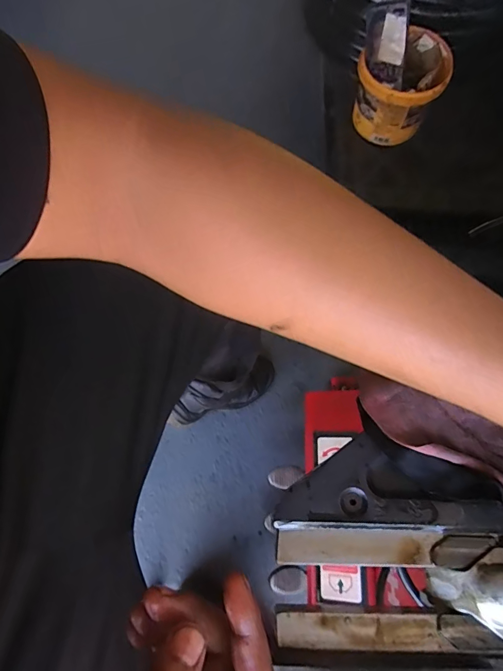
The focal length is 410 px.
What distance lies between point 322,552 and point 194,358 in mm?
227

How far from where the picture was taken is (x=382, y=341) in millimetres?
181

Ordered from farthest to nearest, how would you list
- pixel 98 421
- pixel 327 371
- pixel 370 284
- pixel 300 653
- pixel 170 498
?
pixel 327 371, pixel 170 498, pixel 98 421, pixel 300 653, pixel 370 284

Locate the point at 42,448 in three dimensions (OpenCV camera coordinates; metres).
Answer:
(-0.176, 0.095, 0.340)

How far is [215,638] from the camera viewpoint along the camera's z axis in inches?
8.35

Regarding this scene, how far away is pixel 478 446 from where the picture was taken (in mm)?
262

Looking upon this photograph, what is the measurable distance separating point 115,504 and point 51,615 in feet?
0.289

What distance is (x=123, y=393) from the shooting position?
0.377 metres

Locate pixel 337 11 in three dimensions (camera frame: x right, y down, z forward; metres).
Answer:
(0.194, -0.734, 0.917)

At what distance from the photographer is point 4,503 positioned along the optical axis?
0.318 meters

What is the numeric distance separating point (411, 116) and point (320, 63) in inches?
14.13

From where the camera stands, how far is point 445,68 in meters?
0.814

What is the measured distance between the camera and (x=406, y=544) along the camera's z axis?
255 mm

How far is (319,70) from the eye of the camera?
1.072 m

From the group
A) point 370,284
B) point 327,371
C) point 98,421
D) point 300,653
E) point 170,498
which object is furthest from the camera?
point 327,371

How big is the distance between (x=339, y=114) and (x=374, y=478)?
1042mm

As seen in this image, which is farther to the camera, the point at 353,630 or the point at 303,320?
the point at 353,630

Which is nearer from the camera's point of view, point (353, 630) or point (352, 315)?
point (352, 315)

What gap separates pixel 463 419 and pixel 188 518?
0.693 meters

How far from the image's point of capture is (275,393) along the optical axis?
916 mm

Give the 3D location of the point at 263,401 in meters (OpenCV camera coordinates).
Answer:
(0.027, 0.149, 0.911)

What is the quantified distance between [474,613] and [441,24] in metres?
1.087

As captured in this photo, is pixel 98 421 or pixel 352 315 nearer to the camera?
pixel 352 315
